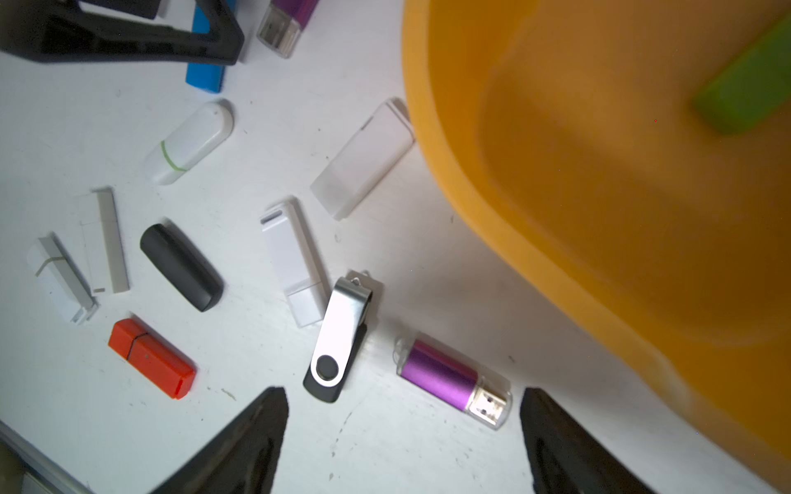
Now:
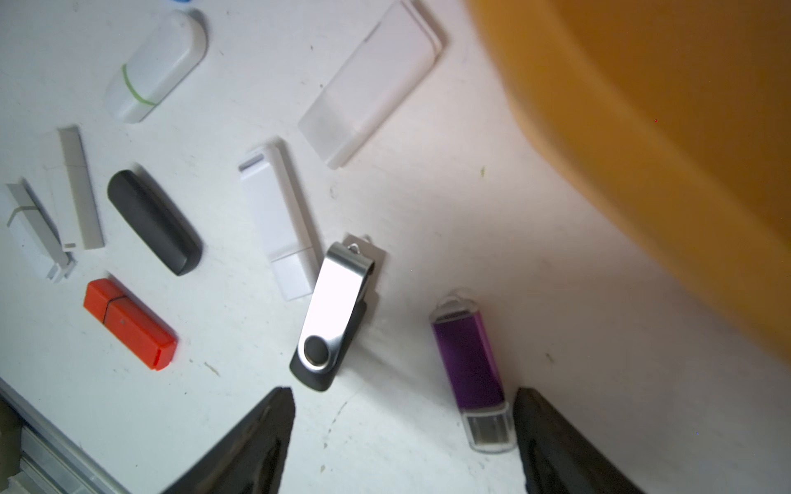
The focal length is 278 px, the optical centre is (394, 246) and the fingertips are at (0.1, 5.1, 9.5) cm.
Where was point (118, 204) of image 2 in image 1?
[149, 252]
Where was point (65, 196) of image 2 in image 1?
[98, 247]
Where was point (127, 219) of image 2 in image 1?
[156, 265]
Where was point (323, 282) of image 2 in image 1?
[331, 310]
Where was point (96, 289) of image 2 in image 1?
[121, 328]
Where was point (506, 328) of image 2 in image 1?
[477, 338]
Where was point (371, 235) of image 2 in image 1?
[369, 270]
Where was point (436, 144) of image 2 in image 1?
[416, 200]
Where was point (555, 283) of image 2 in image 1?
[510, 300]
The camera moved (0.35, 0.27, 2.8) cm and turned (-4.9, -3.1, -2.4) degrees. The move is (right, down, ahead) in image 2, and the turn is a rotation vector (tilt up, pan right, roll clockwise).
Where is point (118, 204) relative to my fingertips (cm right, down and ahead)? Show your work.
Match in image 1: (149, 252)
Lens distortion: small
Corrected for the turn = (149, 252) rotated by (4.9, 3.1, 2.4) degrees = (174, 219)
Shift in x = 174 - 118 = 56 px
Pixels from centre = 174 - 394 = -220 px
Depth = (focal length * move right - pixels from centre * move ahead) / shift = (278 * 0.35 - (-220) * 2.8) / 56 = (97.3 - (-616)) / 56 = 713.3 / 56 = 12.7 cm
Right of the camera = (x - centre x) * depth / focal length = (118 - 394) * 12.7 / 278 = -12.6 cm
Down from the camera = (y - centre y) * depth / focal length = (204 - 246) * 12.7 / 278 = -1.9 cm
Offset = (right, down, depth) - fingertips = (-12.6, -1.9, 12.7) - (0.1, 5.1, 9.5) = (-12.7, -7.0, 3.2) cm
Between the fingers? no
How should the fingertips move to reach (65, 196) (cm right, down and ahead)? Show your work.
Match in image 1: (98, 247)
Lens distortion: small
Corrected for the turn = (98, 247) rotated by (4.9, 3.1, 2.4) degrees = (128, 212)
Shift in x = 128 - 65 = 63 px
Pixels from centre = 128 - 394 = -266 px
Depth = (focal length * move right - pixels from centre * move ahead) / shift = (278 * 0.35 - (-266) * 2.8) / 63 = (97.3 - (-744.8)) / 63 = 842.1 / 63 = 13.4 cm
Right of the camera ~ -16.0 cm
Down from the camera ~ -2.2 cm
Offset = (right, down, depth) - fingertips = (-16.0, -2.2, 13.4) - (0.1, 5.1, 9.5) = (-16.1, -7.3, 3.9) cm
Between the fingers? no
